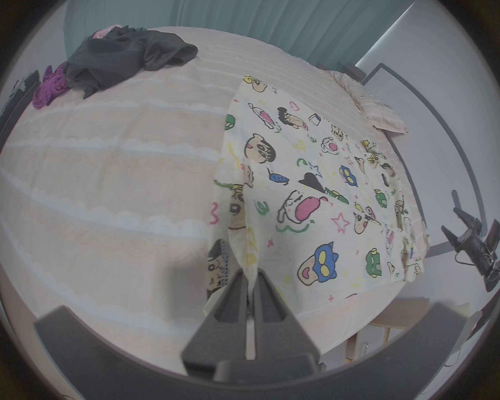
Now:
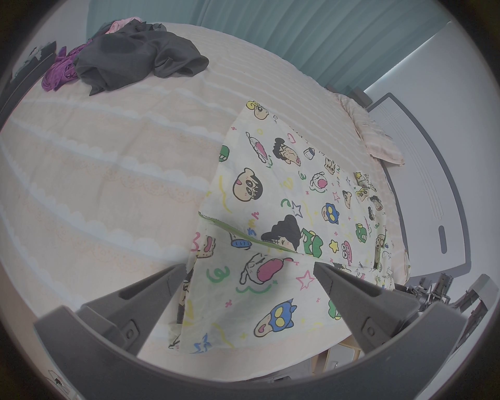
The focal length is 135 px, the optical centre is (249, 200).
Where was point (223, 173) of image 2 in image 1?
[231, 140]
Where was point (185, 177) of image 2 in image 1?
[193, 149]
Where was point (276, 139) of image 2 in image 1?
[279, 108]
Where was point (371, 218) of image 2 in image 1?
[386, 185]
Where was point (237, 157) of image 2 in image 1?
[244, 125]
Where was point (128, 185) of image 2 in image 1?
[132, 165]
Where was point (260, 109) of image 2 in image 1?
[258, 83]
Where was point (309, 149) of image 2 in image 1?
[315, 115]
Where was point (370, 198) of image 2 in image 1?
[382, 166]
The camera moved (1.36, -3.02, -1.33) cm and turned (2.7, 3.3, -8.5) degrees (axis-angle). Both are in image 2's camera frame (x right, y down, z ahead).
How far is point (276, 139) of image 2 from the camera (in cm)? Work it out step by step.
In image 1: (279, 108)
Lens distortion: too large to triangulate
Estimated depth ≈ 22.7 cm
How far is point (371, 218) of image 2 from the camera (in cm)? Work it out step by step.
In image 1: (386, 185)
Lens distortion: too large to triangulate
Estimated depth ≈ 31.3 cm
